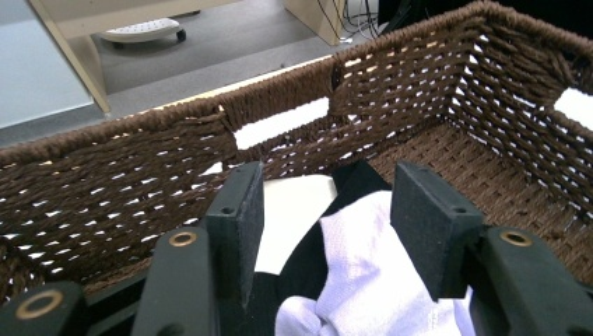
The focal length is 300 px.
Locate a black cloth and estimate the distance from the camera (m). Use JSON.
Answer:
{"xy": [308, 266], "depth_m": 0.202}

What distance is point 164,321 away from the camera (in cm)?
4.9

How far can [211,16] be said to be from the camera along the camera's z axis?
1.893 meters

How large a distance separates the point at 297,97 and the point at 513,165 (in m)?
0.212

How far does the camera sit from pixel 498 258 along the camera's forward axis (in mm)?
61

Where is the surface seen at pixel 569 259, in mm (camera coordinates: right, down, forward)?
(199, 67, 220)

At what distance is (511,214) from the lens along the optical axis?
0.803 ft

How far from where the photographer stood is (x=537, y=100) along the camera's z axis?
23.3 cm

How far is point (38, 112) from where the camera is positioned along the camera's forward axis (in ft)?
3.901

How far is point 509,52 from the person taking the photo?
239 mm

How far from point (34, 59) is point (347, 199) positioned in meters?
1.352

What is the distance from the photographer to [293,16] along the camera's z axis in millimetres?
1863

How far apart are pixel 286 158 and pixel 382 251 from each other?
100 mm

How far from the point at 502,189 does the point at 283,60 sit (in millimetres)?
1421

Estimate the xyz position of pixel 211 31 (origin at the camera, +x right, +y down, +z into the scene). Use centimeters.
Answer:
(-49.6, -79.5, 176.0)

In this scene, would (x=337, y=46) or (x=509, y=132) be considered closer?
(x=509, y=132)

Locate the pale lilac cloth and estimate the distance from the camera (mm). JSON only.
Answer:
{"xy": [371, 280], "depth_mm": 173}

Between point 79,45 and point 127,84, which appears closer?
point 79,45

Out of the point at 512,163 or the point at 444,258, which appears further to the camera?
the point at 512,163
